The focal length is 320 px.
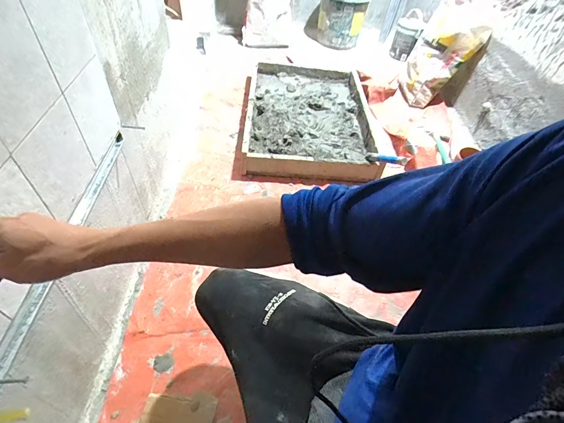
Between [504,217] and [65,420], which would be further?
[65,420]

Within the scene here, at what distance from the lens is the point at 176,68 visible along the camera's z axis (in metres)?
1.675

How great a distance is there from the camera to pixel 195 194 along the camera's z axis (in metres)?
1.131

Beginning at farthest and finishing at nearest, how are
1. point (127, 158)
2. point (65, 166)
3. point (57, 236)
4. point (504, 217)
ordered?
point (127, 158), point (65, 166), point (57, 236), point (504, 217)

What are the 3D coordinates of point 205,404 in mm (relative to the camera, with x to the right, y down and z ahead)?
(-166, 417, 700)

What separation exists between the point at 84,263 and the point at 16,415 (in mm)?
224

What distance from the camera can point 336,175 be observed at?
1226 millimetres

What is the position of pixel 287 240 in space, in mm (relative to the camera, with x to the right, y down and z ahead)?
(6, 31, 343)

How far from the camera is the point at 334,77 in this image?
1.717m

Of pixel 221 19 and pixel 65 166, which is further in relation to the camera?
pixel 221 19

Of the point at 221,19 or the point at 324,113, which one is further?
the point at 221,19

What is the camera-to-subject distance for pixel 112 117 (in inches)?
27.00

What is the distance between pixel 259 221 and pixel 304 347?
11.19 inches

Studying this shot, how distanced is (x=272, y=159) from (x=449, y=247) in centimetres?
96.9

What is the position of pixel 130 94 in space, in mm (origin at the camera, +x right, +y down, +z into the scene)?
(-381, -294, 812)

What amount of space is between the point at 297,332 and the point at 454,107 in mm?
1593

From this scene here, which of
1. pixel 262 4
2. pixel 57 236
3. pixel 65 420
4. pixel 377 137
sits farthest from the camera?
pixel 262 4

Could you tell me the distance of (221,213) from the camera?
34.7 cm

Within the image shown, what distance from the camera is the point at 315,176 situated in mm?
1219

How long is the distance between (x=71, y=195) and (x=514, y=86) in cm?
158.6

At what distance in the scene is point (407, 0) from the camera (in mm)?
1988

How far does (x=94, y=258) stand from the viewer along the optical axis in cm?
31.0

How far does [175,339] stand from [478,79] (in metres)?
1.690
